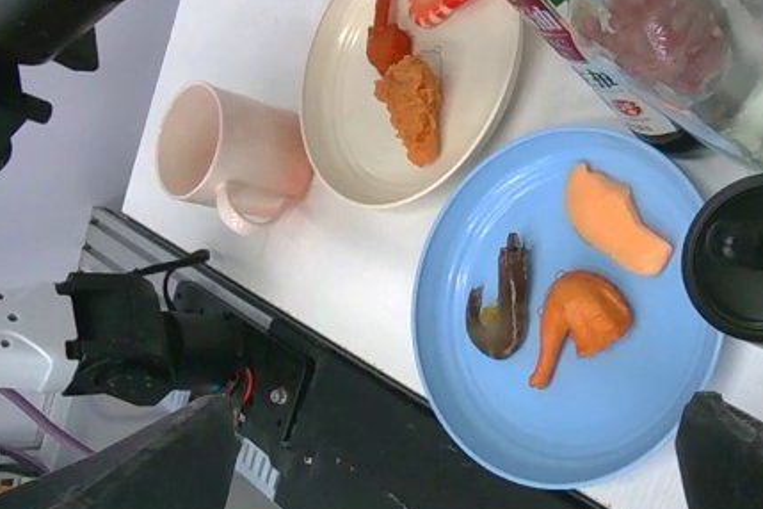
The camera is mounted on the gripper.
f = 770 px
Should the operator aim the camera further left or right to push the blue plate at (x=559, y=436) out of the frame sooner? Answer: left
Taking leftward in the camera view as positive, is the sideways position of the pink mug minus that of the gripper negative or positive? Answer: positive
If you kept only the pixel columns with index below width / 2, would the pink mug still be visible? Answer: yes
